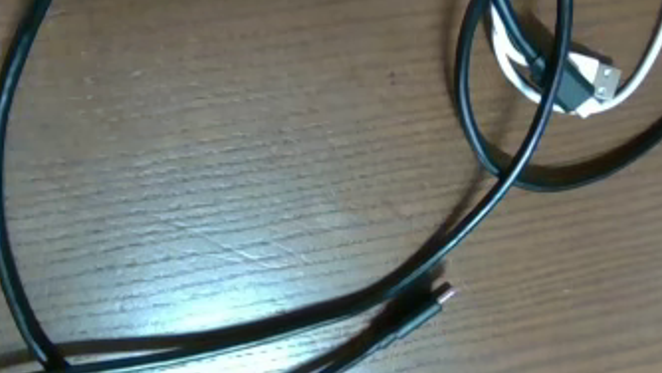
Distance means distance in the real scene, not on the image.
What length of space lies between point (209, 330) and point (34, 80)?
0.296 ft

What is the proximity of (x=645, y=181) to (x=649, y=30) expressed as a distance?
0.056 m

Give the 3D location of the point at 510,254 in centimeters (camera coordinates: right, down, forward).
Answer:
(6.5, 2.5, 23.0)

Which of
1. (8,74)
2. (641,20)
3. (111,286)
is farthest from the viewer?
(641,20)

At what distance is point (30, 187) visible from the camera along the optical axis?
0.602 ft

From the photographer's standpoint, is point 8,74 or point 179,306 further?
point 179,306

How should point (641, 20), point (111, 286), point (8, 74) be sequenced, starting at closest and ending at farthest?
point (8, 74) < point (111, 286) < point (641, 20)

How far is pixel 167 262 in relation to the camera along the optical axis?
0.198 metres

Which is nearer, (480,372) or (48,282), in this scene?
(48,282)

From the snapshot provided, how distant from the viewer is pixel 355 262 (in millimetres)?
215

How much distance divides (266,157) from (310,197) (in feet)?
0.063

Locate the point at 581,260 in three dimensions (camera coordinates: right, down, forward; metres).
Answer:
(0.095, 0.028, 0.239)

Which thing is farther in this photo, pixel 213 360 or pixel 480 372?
pixel 480 372

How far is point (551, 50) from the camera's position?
213 millimetres

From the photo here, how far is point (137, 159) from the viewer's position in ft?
0.621

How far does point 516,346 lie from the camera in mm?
240

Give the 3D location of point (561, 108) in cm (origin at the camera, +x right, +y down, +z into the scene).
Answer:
(8.0, -2.7, 22.1)

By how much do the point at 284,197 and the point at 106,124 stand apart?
57mm

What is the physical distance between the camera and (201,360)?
0.681 feet

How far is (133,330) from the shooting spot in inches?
7.88

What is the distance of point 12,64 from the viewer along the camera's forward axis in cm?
17.3

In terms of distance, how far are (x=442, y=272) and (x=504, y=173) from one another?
0.133 feet

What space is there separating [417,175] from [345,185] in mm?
25
